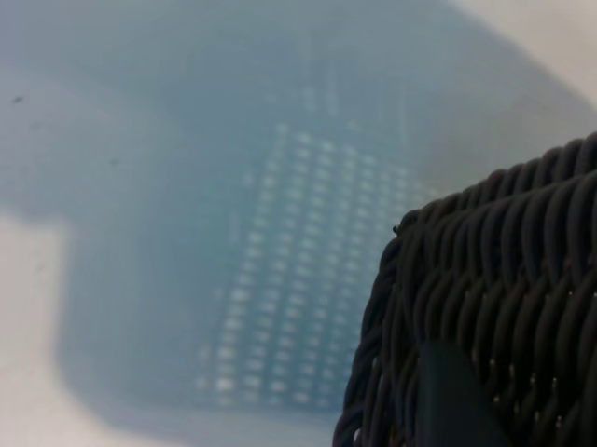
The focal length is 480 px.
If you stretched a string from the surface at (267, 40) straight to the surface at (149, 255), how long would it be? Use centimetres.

13.0 centimetres

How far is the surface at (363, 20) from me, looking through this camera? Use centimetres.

28.5 centimetres

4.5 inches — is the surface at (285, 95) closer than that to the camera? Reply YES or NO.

NO

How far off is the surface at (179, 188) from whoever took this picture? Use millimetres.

240 millimetres

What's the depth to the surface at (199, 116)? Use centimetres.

24.6 centimetres

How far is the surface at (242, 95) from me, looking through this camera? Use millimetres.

255 millimetres

